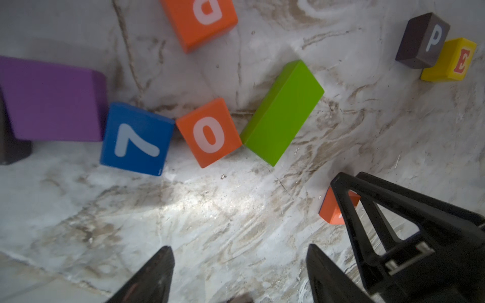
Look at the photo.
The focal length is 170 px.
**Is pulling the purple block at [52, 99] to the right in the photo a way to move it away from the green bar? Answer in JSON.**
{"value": "no"}

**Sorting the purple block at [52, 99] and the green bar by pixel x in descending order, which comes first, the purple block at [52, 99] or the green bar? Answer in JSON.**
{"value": "the green bar"}

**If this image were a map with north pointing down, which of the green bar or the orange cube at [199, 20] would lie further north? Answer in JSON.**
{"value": "the green bar"}

